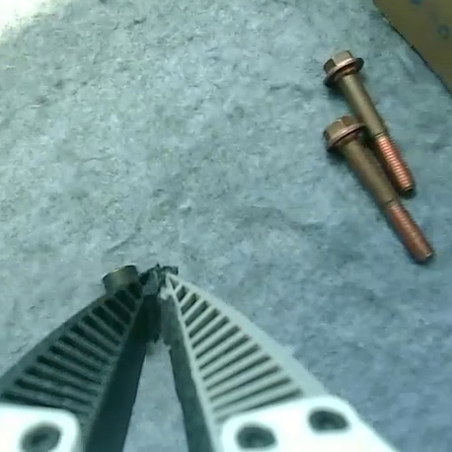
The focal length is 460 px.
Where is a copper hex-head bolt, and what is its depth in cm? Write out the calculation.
Location: (344, 133)
Edges: (333, 121), (432, 247)
Apparent size = √((432 − 333)² + (247 − 121)²) = 160 px
Real size ≈ 7.2 cm
Depth = focal length × real size ÷ apparent size = 460 × 7.2 ÷ 160 = 20.7 cm
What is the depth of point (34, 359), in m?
0.093
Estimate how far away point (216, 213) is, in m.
0.231
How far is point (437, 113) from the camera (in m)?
0.225
